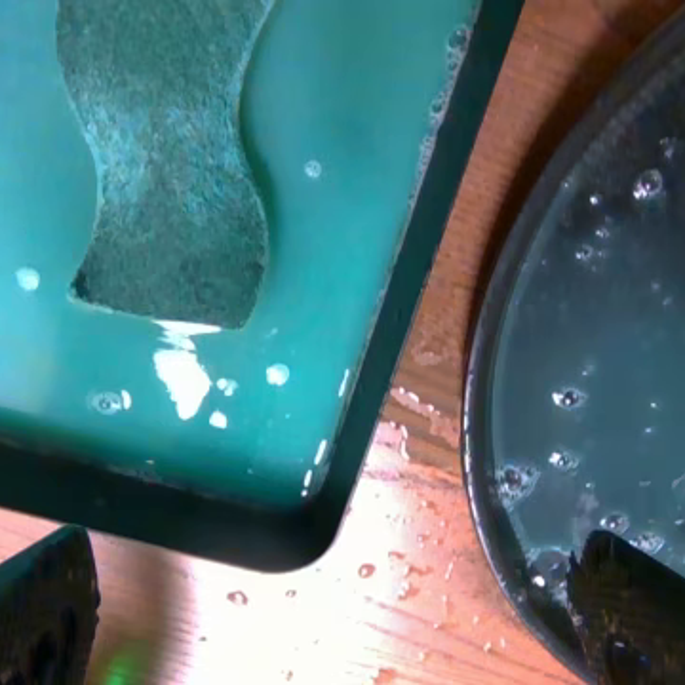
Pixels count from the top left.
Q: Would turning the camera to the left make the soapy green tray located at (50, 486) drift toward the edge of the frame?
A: No.
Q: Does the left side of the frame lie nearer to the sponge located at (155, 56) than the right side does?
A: Yes.
